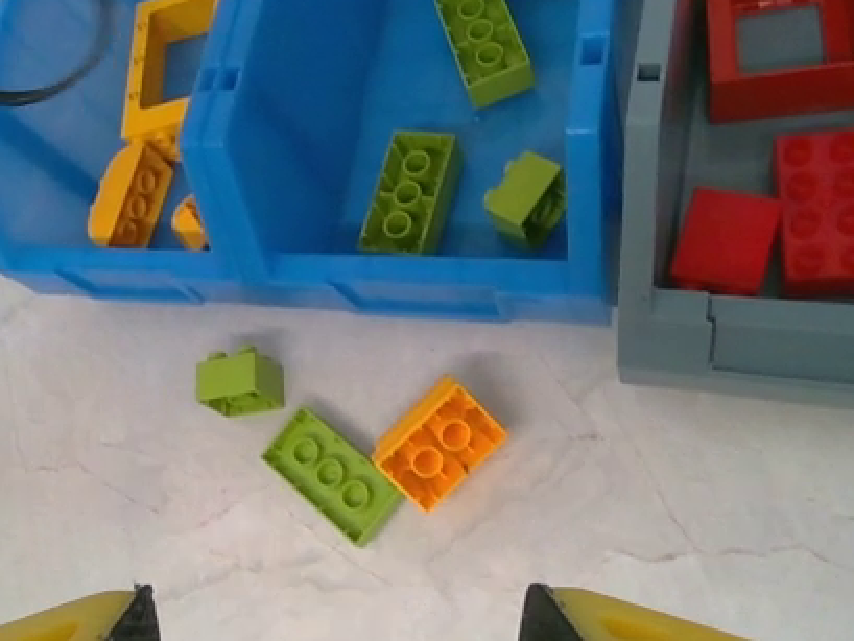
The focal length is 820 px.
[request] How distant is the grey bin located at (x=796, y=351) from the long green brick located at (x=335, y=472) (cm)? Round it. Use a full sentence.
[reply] The long green brick located at (x=335, y=472) and the grey bin located at (x=796, y=351) sit about 19 cm from each other.
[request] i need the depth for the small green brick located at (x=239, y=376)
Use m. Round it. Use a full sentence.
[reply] Relative to the camera, the small green brick located at (x=239, y=376) sits at a depth of 0.38 m.
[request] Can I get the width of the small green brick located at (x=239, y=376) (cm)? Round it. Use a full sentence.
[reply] In reality, the small green brick located at (x=239, y=376) is 4 cm wide.
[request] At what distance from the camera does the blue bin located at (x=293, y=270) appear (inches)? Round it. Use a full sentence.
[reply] The blue bin located at (x=293, y=270) sits 14 in from the camera.
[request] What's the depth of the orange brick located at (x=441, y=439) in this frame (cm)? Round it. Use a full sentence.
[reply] The depth of the orange brick located at (x=441, y=439) is 33 cm.
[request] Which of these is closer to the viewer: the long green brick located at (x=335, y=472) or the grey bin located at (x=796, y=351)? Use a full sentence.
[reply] In the comparison between the long green brick located at (x=335, y=472) and the grey bin located at (x=796, y=351), the closer to the camera is the grey bin.
